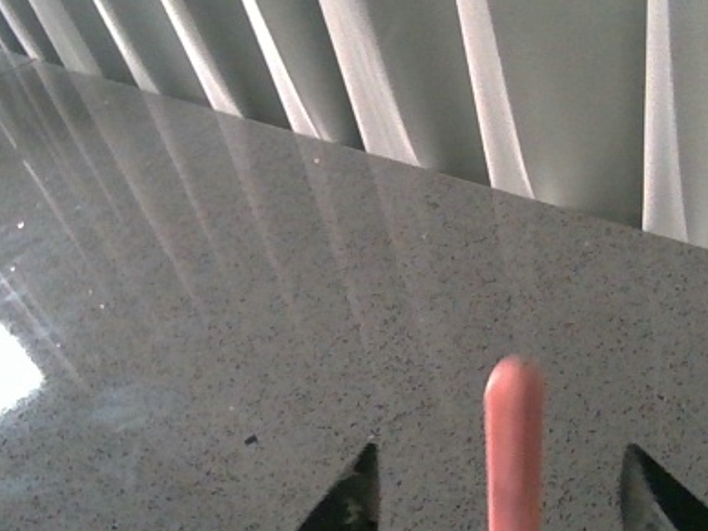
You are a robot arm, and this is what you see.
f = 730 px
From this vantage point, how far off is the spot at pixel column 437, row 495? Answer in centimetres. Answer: around 37.0 centimetres
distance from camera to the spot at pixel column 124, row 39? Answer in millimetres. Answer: around 909 millimetres
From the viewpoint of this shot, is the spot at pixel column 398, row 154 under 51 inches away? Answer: yes
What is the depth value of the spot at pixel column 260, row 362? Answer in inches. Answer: around 19.3 inches
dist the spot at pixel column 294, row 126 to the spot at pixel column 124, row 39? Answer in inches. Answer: around 11.5 inches
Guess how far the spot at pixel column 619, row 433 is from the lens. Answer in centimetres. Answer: around 36.5 centimetres
